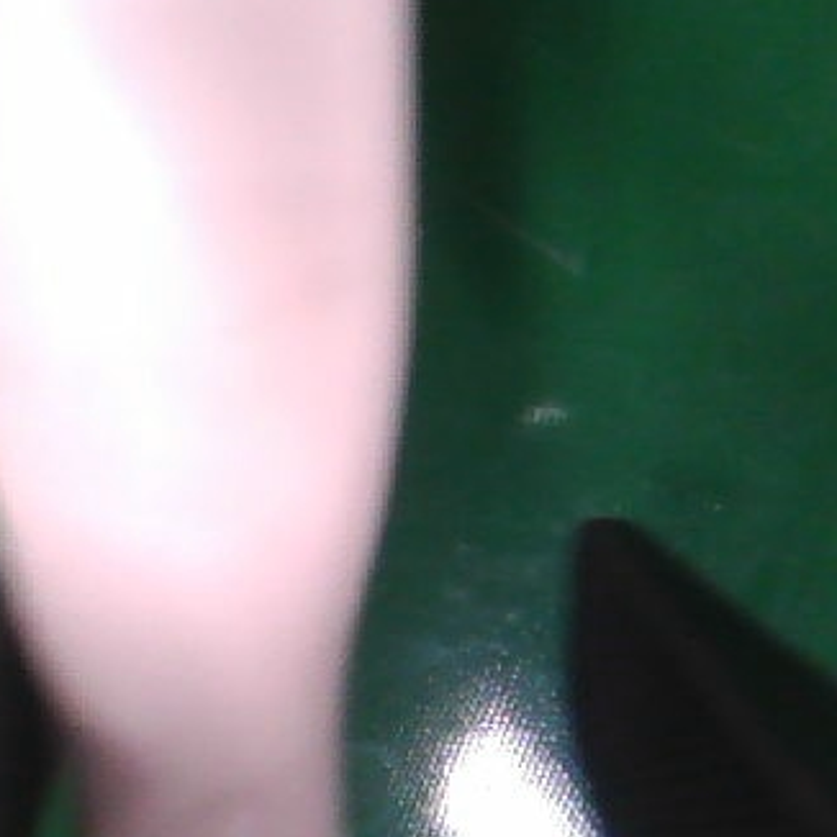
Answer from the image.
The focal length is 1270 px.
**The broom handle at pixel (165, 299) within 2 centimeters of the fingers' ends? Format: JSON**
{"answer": false}

